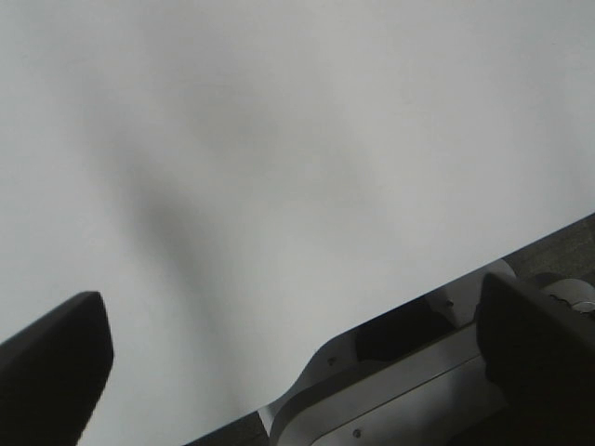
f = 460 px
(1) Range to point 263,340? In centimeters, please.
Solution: 33.1
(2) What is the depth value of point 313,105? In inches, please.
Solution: 13.0
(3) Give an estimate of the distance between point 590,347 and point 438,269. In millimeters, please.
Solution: 284
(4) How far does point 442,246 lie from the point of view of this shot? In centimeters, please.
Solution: 35.8
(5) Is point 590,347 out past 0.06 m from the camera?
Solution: yes
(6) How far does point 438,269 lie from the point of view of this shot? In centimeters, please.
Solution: 35.9
